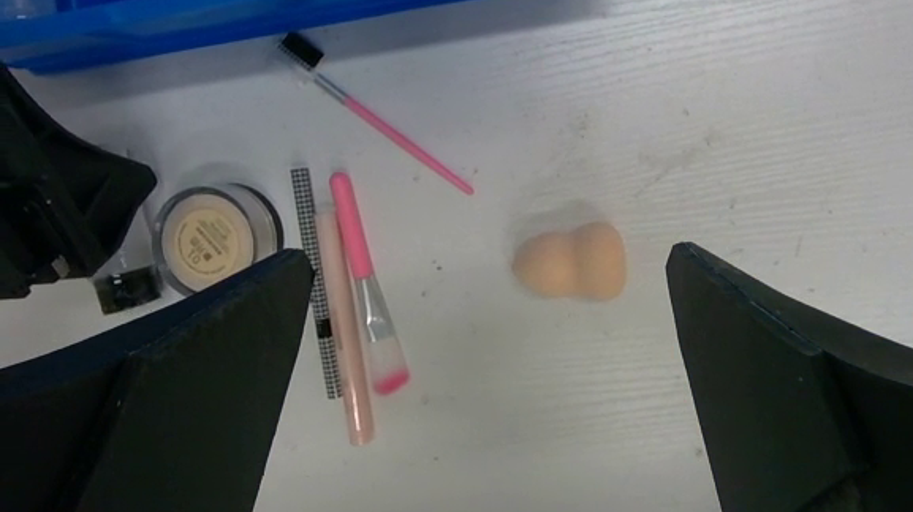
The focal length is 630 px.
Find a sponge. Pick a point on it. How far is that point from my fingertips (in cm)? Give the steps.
Where the fingertips would meet: at (487, 257), depth: about 14.9 cm
Sponge: at (570, 261), depth: about 29.8 cm
Ahead = object depth - fingertip depth = 29.8 - 14.9 = 14.9 cm
Right of the fingertips: about 3.4 cm
Down from the fingertips: about 2.1 cm
Straight-line distance = sqrt(ahead^2 + right^2 + down^2) = sqrt(14.9^2 + 3.4^2 + 2.1^2) = 15.4 cm
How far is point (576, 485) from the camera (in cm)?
33.9
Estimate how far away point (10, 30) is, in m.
0.27
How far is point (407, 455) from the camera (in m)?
0.35
